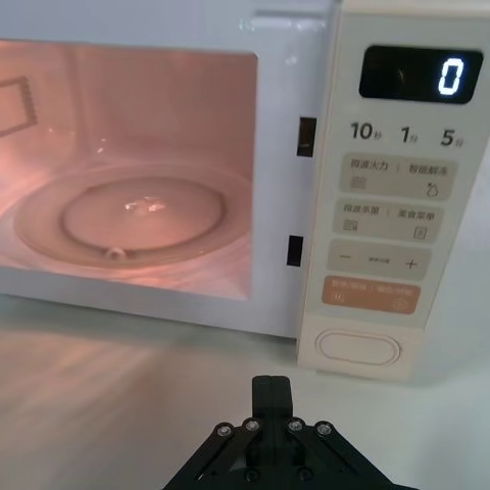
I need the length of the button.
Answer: 6.5 centimeters
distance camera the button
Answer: 31.4 centimeters
